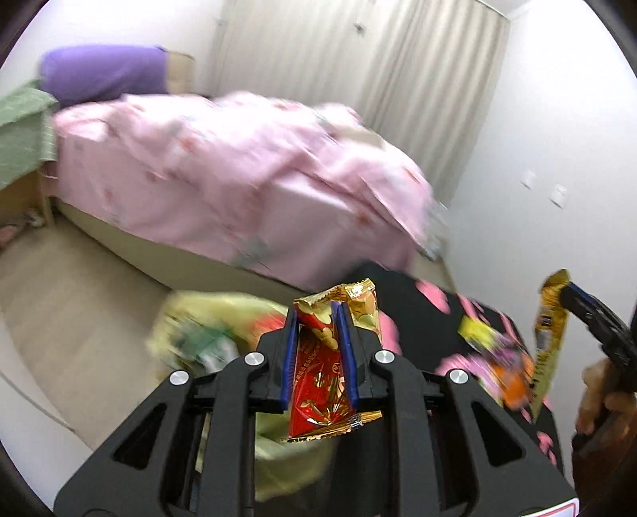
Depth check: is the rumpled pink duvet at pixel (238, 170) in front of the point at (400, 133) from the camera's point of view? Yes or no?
Yes

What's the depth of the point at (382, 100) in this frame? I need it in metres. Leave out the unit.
1.803

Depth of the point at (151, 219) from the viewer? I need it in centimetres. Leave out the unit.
65.6

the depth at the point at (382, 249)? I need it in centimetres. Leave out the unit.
55.8

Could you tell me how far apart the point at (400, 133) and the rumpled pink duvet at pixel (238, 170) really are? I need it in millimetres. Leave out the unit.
1937

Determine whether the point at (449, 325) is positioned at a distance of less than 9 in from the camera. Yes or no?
No

